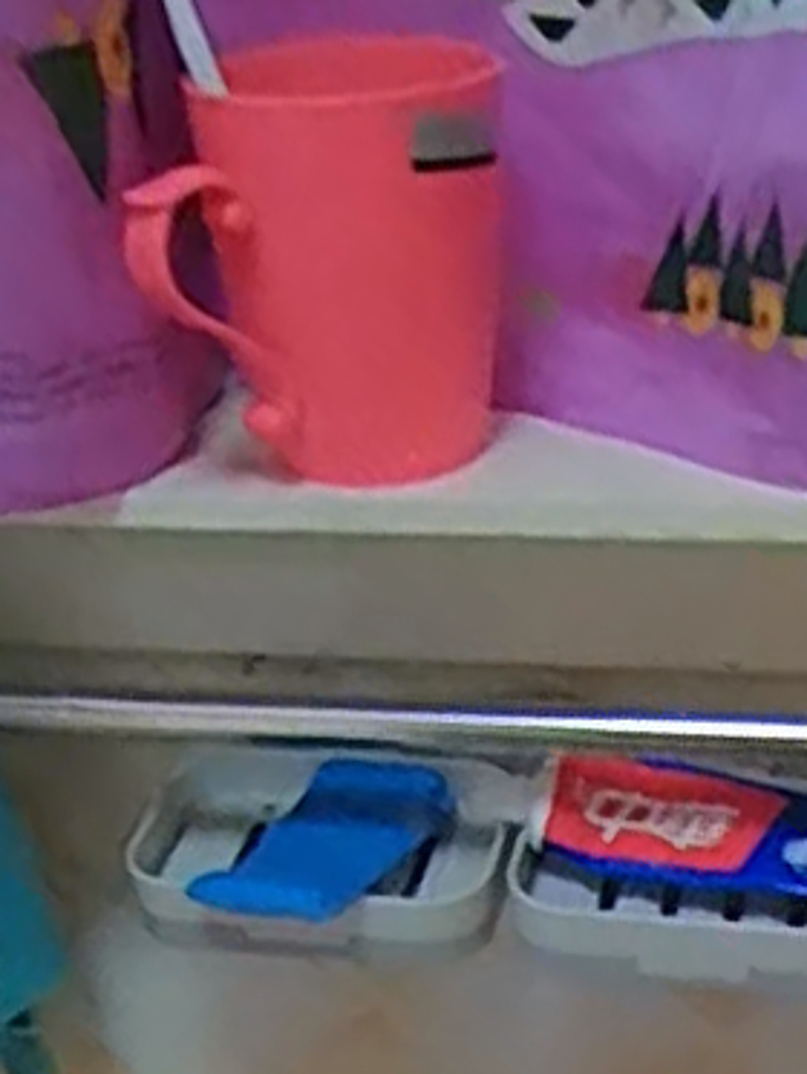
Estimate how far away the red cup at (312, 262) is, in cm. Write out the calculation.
Endpoints: (332, 35), (329, 486)
Real span ≈ 12.5 cm
Span in the image = √((332 − 329)² + (486 − 35)²) = 451 px
Focal length ≈ 1780 px
Distance = focal length × real span / span in the image = 1780 × 12.5 / 451 = 49.3 cm
